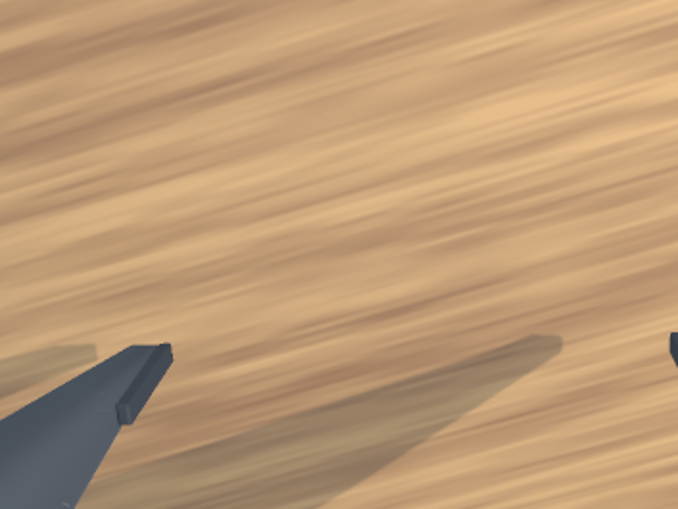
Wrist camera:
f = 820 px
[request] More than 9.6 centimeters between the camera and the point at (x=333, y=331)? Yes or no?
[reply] Yes
